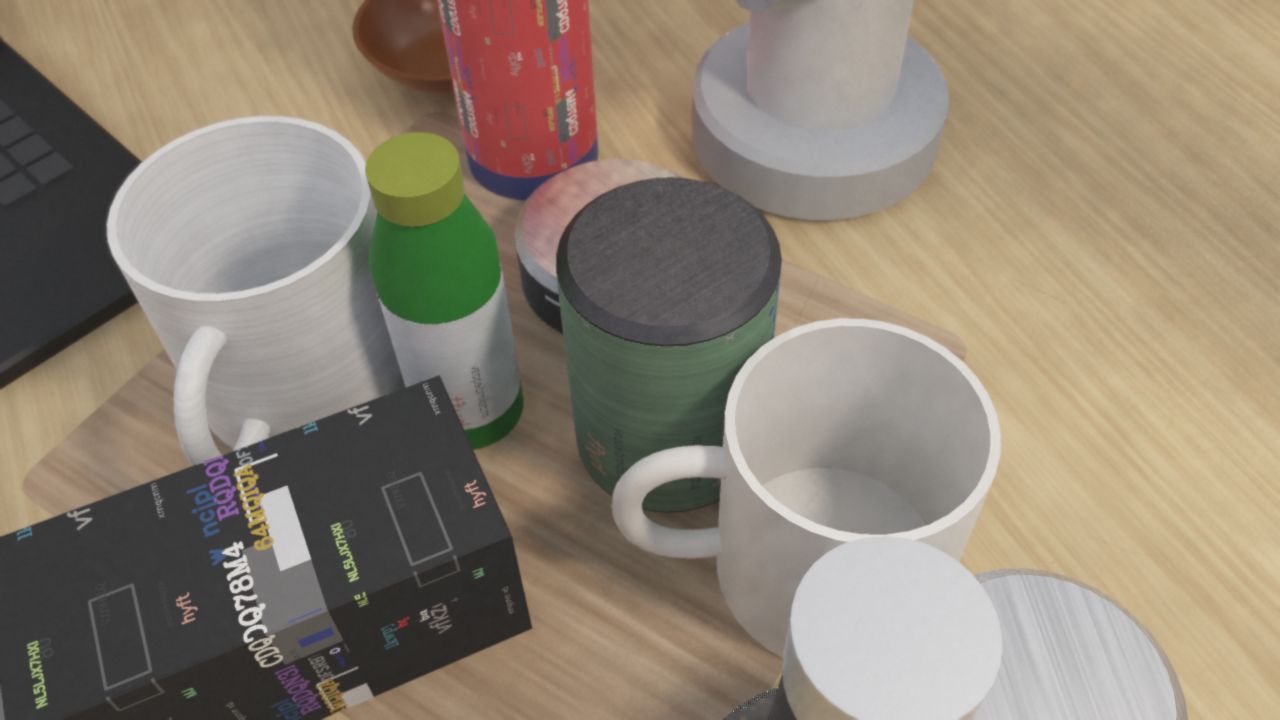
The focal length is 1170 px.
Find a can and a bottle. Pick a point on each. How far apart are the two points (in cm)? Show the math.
Can: pixel (662, 323), depth ≈ 36.0 cm
Bottle: pixel (442, 283), depth ≈ 38.9 cm
Difference across the image ≈ 7.4 cm
Depth difference = 38.9 - 36.0 = 2.9 cm
Total distance = √(difference across the image² + depth difference²) = √(7.4² + 2.9²) = 7.9 cm
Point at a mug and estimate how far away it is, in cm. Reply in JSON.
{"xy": [246, 237], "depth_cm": 48.1}
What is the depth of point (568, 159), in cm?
53.8
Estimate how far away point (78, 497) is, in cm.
45.5
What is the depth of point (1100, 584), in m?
0.423
